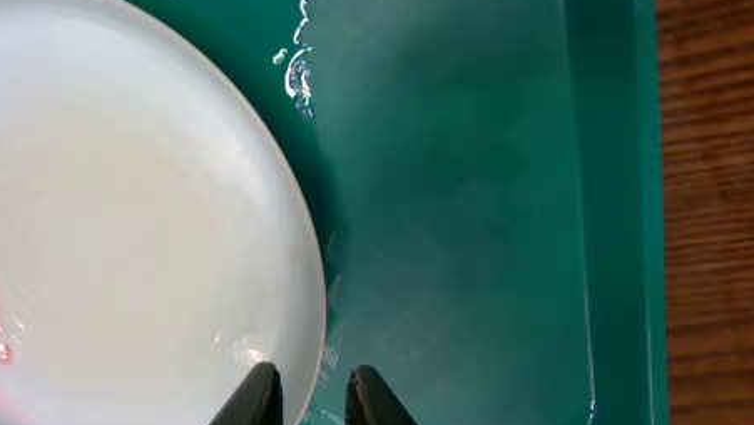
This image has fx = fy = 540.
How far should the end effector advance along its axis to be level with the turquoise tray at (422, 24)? Roughly 8cm.
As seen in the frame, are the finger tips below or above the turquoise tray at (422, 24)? Below.
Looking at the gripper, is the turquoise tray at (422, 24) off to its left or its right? Right.
